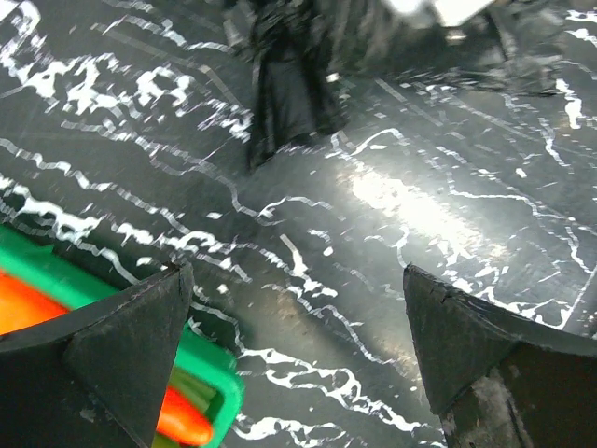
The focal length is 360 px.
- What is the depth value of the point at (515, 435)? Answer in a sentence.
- It's roughly 77 millimetres from the lens.
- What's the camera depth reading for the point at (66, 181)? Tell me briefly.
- Around 294 millimetres.
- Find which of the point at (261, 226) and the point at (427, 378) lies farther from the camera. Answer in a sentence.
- The point at (261, 226) is further.
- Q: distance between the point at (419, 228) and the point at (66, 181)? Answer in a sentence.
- They're about 288 millimetres apart.
